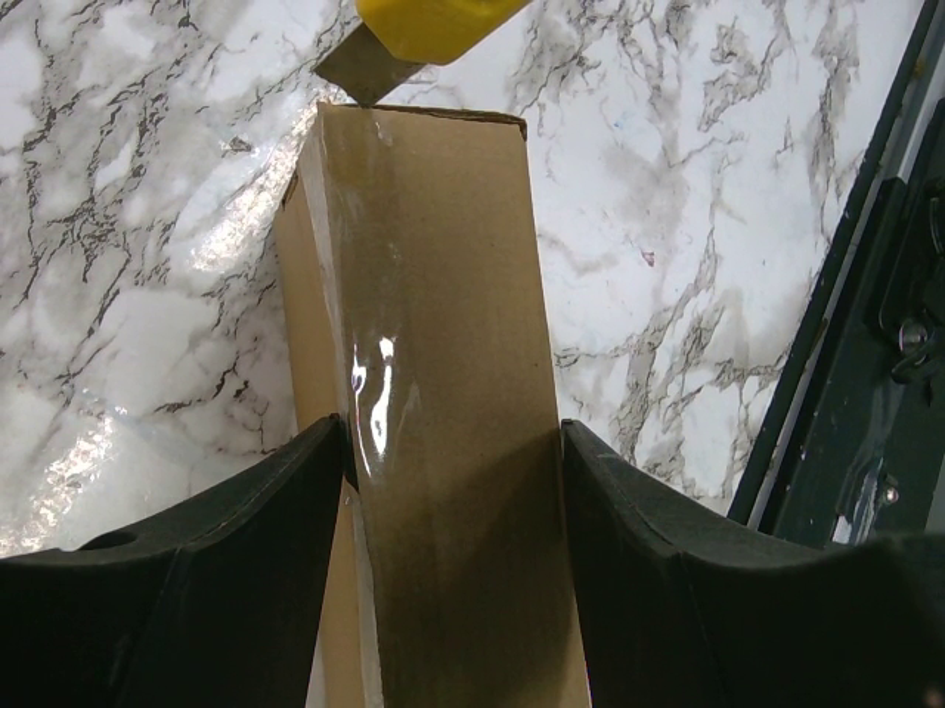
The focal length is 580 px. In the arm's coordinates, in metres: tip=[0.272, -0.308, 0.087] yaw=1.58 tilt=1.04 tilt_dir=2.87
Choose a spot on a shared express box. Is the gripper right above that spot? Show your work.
Shared express box: pixel (445, 370)
Going straight down, the gripper lands at: (451, 433)
Error right in the picture ≈ -0.012 m
Error up in the picture ≈ 0.014 m
Picture right, in the arm's axes = (cos(yaw), sin(yaw)) = (cos(1.58), sin(1.58)) = (-0.009, 1.000)
Picture up, in the arm's axes = (-sin(yaw), cos(yaw)) = (-1.000, -0.009)
Move = error right · picture right + error up · picture up = -0.012 · (-0.009, 1.000) + 0.014 · (-1.000, -0.009) = (-0.014, -0.012) m
Target = tip + move = (0.272, -0.308) + (-0.014, -0.012) = (0.258, -0.320) m
Distance to move = √((-0.014)² + (-0.012)²) = 0.018 m
Lined up (within 0.02 m)? 0.018 < 0.02, so yes
